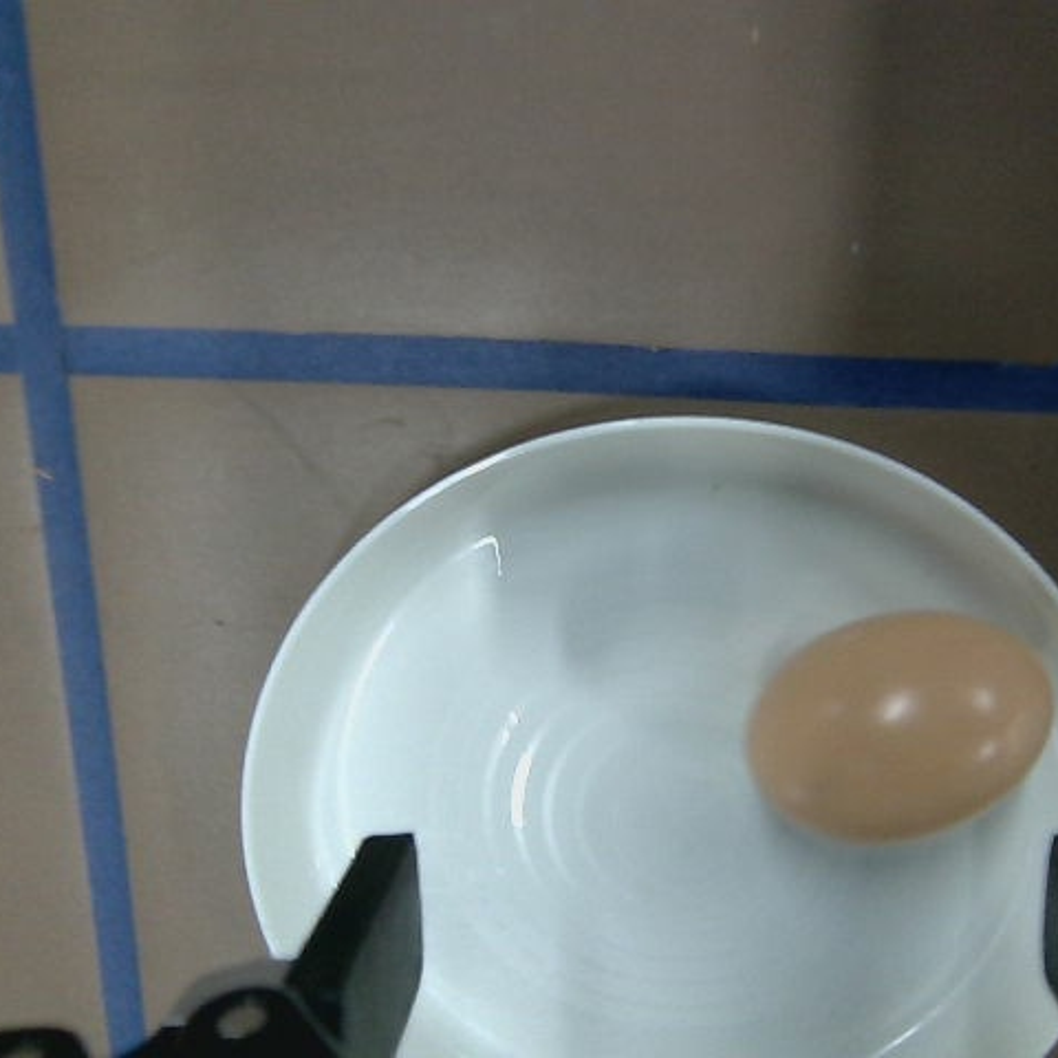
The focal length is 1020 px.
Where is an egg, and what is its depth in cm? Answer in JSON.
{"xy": [898, 726], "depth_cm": 21.0}
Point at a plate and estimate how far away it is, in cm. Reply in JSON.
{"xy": [355, 640], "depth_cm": 21.4}
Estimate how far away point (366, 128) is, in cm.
19.5
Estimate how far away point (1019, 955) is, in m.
0.23
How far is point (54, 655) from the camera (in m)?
0.23
